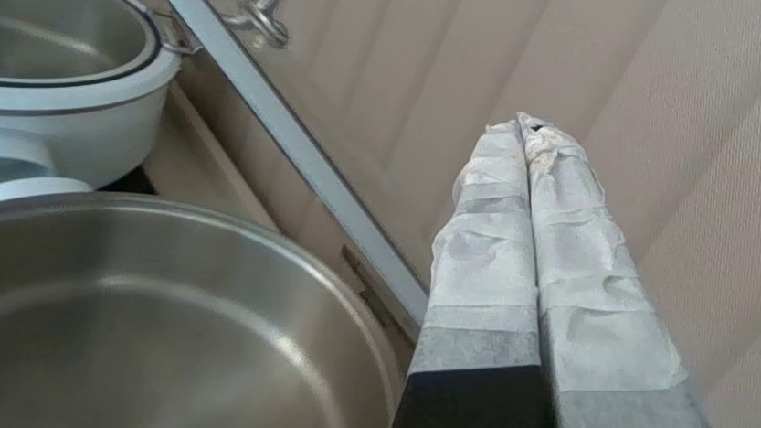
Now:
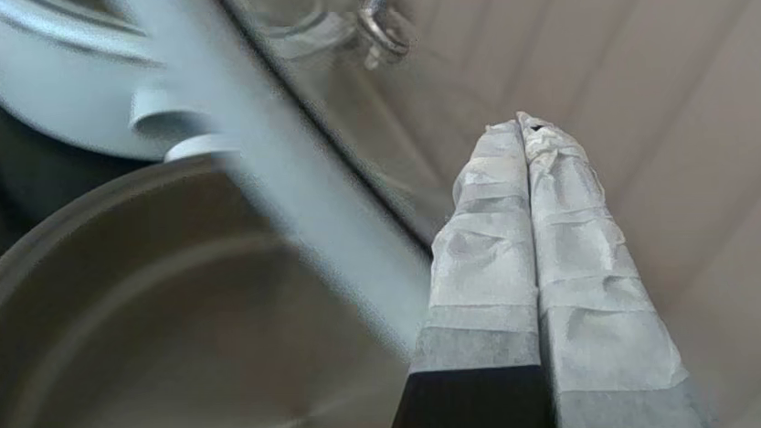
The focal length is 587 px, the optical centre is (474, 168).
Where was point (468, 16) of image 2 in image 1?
[295, 67]
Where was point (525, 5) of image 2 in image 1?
[344, 60]
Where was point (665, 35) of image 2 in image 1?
[454, 90]
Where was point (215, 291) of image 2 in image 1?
[16, 339]
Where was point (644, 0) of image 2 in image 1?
[437, 60]
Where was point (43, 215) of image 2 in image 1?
out of view
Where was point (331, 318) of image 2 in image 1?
[146, 359]
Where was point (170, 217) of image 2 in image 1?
out of view
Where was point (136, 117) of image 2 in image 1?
out of view
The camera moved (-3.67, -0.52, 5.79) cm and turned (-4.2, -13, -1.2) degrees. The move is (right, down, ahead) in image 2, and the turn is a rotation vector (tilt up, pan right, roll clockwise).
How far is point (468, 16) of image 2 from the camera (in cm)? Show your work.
Same point in image 1: (295, 67)
Lens distortion: small
Without the rotation = (295, 67) rotated by (4.2, 13, 1.2) degrees = (434, 25)
Parallax in x = 434 − 468 = -34 px
Pixels from centre = 434 − 474 = -40 px
Depth = (focal length × move right − pixels from centre × move ahead) / parallax = (587 × (-3.67) − (-40) × 5.79) / (-34) = (-2154.29 − (-231.6)) / (-34) = -1922.69 / (-34) = 56.5 cm
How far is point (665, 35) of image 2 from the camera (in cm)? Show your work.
Same point in image 1: (454, 90)
Lens distortion: small
Without the rotation = (454, 90) rotated by (4.2, 13, 1.2) degrees = (591, 45)
Parallax in x = 591 − 665 = -74 px
Pixels from centre = 591 − 474 = 117 px
Depth = (focal length × move right − pixels from centre × move ahead) / parallax = (587 × (-3.67) − 117 × 5.79) / (-74) = (-2154.29 − 677.43) / (-74) = -2831.72 / (-74) = 38.3 cm
